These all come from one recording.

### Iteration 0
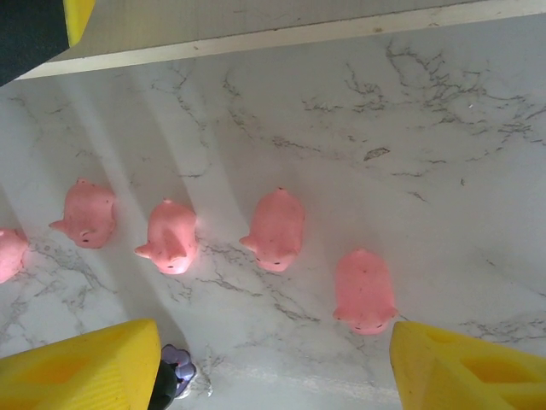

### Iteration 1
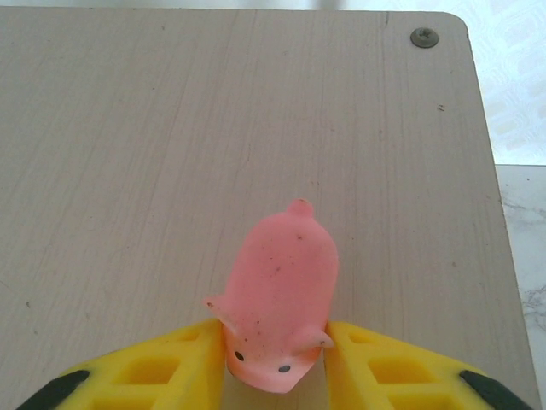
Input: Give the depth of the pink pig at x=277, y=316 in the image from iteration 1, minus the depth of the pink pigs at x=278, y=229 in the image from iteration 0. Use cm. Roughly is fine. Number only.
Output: -11
